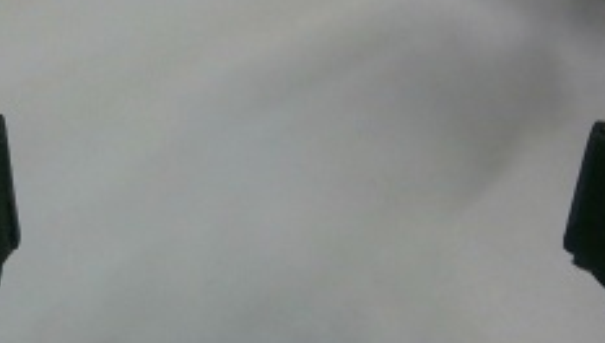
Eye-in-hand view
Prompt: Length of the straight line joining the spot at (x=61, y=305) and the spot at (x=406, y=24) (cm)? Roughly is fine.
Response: The direct distance between the spot at (x=61, y=305) and the spot at (x=406, y=24) works out to 23 cm.

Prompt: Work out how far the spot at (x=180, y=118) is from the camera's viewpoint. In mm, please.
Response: The camera sees the spot at (x=180, y=118) at a depth of 268 mm.

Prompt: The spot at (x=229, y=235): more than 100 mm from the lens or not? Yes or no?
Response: yes

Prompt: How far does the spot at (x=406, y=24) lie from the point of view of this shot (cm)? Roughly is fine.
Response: The z-distance from the camera to the spot at (x=406, y=24) is 32 cm.

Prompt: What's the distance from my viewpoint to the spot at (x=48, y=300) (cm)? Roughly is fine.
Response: Measured from the camera, the spot at (x=48, y=300) is 20 cm away.

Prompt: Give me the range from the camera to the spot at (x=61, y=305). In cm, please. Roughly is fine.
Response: The spot at (x=61, y=305) sits 20 cm from the camera.

